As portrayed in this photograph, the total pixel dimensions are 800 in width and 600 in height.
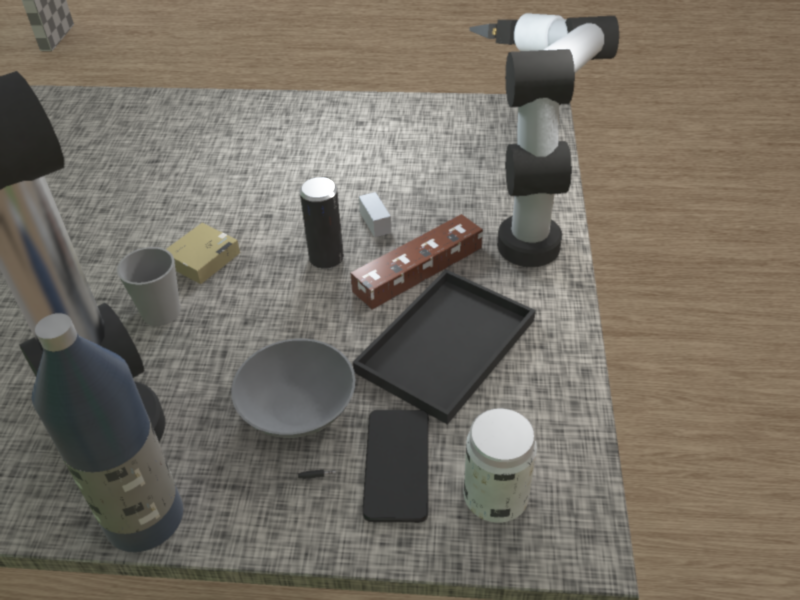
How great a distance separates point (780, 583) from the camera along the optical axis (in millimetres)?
1683

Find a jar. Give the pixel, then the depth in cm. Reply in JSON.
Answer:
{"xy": [499, 465], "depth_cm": 80.5}

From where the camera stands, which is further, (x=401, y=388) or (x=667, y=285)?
(x=667, y=285)

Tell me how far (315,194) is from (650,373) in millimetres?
1315

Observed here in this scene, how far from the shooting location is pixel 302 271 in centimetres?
118.8

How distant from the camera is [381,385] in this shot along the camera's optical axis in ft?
3.34

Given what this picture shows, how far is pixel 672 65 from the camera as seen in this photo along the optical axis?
10.736 ft

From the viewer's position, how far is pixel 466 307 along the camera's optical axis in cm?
112.0

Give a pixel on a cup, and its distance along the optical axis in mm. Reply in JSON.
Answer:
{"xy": [156, 293], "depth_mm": 1063}

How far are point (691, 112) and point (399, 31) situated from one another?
1325 millimetres

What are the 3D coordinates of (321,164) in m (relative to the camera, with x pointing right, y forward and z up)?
(-0.137, 1.385, 0.236)

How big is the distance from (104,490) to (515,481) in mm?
412

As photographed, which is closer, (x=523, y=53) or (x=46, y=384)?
(x=46, y=384)

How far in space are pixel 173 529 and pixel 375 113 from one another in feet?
2.92

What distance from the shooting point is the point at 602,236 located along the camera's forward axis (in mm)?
2508

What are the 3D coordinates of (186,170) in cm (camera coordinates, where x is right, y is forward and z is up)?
(-37.1, 138.2, 22.5)

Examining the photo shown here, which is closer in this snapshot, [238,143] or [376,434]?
[376,434]

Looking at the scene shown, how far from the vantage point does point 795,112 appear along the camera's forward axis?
117.89 inches

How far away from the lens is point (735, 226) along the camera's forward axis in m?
2.53
